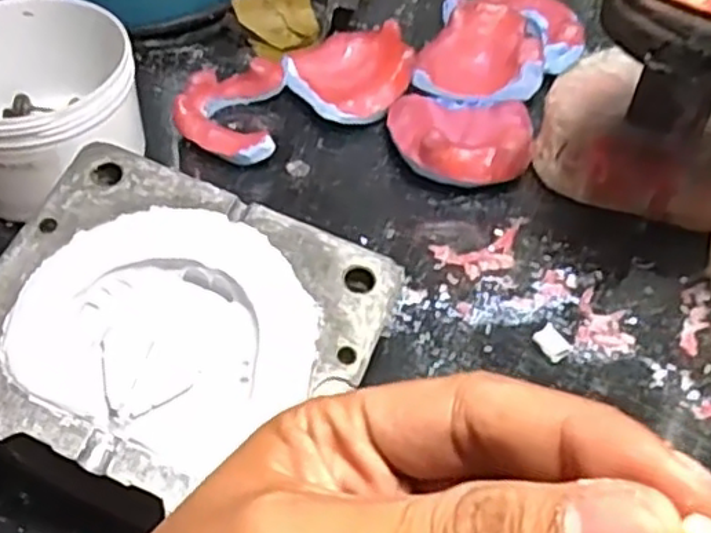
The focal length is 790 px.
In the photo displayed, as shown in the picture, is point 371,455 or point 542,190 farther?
point 542,190

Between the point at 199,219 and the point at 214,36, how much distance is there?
0.203m

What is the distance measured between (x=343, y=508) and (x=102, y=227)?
166mm

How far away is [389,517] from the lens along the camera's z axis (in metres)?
0.135

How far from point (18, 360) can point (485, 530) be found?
6.51 inches

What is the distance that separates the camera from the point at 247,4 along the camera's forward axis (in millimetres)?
439

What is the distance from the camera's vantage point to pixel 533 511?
0.431 ft

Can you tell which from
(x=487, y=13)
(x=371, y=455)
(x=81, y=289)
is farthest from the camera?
(x=487, y=13)

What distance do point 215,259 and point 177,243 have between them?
0.015 m

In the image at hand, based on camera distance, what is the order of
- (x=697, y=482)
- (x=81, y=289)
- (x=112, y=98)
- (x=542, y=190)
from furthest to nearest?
(x=542, y=190), (x=112, y=98), (x=81, y=289), (x=697, y=482)

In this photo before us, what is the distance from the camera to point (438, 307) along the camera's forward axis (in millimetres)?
329

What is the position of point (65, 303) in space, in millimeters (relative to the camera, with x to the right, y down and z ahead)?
(-95, 12, 251)

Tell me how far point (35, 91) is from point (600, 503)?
0.355m

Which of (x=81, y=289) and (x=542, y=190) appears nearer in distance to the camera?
(x=81, y=289)

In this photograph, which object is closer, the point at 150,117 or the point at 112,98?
the point at 112,98

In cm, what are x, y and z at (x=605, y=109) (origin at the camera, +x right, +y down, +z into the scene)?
(11.0, -7.0, 36.1)

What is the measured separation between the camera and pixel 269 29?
0.445m

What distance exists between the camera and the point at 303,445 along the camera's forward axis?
17.0cm

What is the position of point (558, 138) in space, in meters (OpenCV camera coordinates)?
(0.090, -0.057, 0.362)

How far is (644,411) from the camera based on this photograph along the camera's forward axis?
30.8 cm

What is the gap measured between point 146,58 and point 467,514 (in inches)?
14.28

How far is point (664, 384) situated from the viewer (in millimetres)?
312

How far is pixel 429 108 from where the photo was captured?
1.285 feet
